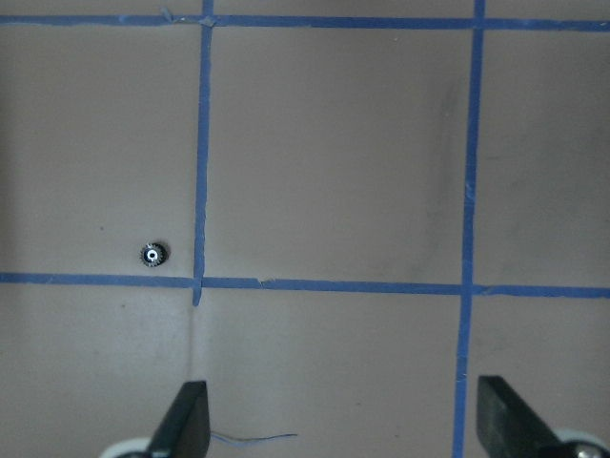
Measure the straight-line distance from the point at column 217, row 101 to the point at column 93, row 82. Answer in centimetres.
approx. 11.5 centimeters
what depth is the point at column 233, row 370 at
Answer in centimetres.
approx. 41.3 centimeters
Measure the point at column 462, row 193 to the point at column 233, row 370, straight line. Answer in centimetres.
approx. 26.6 centimeters
